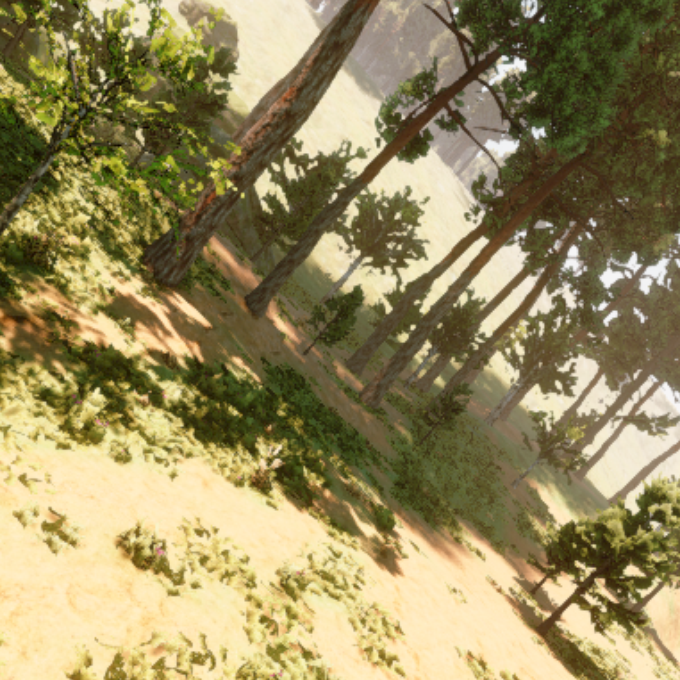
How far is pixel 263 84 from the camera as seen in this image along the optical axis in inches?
2177

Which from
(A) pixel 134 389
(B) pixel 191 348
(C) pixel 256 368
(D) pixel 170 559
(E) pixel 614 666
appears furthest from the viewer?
(E) pixel 614 666

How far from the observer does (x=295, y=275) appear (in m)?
40.7

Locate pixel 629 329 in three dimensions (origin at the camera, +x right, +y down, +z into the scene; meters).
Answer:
(22.47, -0.69, 44.72)

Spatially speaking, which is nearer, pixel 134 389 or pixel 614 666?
pixel 134 389

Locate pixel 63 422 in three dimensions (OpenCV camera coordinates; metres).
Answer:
(-4.17, 1.26, 8.51)

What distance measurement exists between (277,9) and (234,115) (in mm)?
37707

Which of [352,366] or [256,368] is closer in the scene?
[256,368]

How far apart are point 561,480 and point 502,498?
15.1 meters

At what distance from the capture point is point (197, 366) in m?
13.7

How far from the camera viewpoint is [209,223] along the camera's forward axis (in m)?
15.9

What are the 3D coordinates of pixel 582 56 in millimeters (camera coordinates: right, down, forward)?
(7931, -9215, 19344)

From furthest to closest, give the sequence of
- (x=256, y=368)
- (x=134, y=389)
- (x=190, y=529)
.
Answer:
1. (x=256, y=368)
2. (x=134, y=389)
3. (x=190, y=529)

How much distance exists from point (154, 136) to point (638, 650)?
28.2 m

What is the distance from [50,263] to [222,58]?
1614 cm

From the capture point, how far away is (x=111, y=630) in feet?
18.2

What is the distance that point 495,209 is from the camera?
1177 inches

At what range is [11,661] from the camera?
4.62 metres

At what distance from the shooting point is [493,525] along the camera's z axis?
27.0 metres

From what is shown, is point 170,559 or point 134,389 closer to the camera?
point 170,559

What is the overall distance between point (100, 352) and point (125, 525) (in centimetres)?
407

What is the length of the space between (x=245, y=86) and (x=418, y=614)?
167 feet

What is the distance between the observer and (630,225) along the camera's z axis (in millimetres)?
28276
